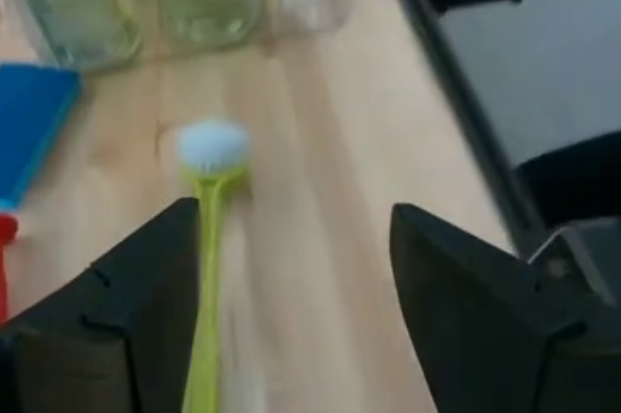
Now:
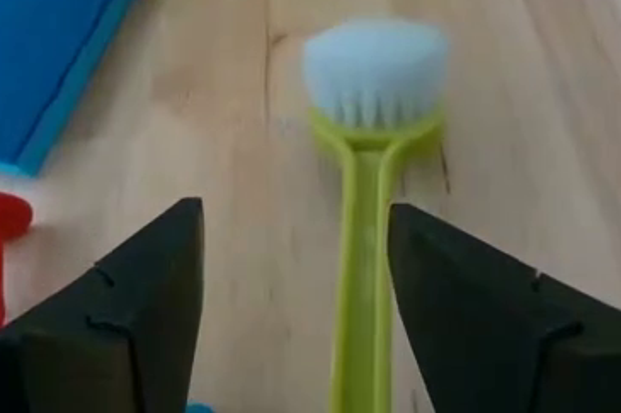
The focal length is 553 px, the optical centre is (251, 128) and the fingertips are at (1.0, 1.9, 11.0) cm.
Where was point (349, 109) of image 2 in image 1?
[199, 164]
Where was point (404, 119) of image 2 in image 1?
[225, 169]
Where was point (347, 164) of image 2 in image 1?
[199, 193]
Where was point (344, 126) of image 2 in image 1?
[196, 173]
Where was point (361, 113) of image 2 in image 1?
[204, 165]
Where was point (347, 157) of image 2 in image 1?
[199, 189]
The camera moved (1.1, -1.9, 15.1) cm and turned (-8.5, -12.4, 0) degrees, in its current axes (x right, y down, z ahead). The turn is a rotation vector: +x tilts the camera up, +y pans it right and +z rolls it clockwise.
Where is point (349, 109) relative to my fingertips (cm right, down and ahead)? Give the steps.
In image 1: (199, 164)
Lens distortion: small
With the camera's turn undone = (199, 164) rotated by (8.5, 12.4, 0) degrees = (319, 81)
Shift in x = 319 - 349 = -30 px
Pixels from centre = 319 - 251 = 68 px
Depth = (focal length * move right - pixels from centre * move ahead) / shift = (553 * 1.1 - 68 * 15.1) / (-30) = (608.3 - 1026.8) / (-30) = -418.5 / (-30) = 13.9 cm
Right of the camera = (x - centre x) * depth / focal length = (349 - 251) * 13.9 / 553 = 2.5 cm
Down from the camera = (y - centre y) * depth / focal length = (109 - 128) * 13.9 / 553 = -0.5 cm
From the fingertips = (right, down, depth) - fingertips = (2.5, -0.5, 13.9) - (1.0, 1.9, 11.0) = (1.5, -2.4, 2.9) cm
Between the fingers? no
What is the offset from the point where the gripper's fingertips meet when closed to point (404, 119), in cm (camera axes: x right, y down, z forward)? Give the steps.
In image 1: (225, 169)
Lens distortion: small
With the camera's turn undone = (225, 169) rotated by (8.5, 12.4, 0) degrees = (346, 86)
Shift in x = 346 - 404 = -58 px
Pixels from centre = 346 - 251 = 95 px
Depth = (focal length * move right - pixels from centre * move ahead) / shift = (553 * 1.1 - 95 * 15.1) / (-58) = (608.3 - 1434.5) / (-58) = -826.2 / (-58) = 14.2 cm
Right of the camera = (x - centre x) * depth / focal length = (404 - 251) * 14.2 / 553 = 3.9 cm
Down from the camera = (y - centre y) * depth / focal length = (119 - 128) * 14.2 / 553 = -0.2 cm
From the fingertips = (right, down, depth) - fingertips = (3.9, -0.2, 14.2) - (1.0, 1.9, 11.0) = (2.9, -2.1, 3.2) cm
Between the fingers? no
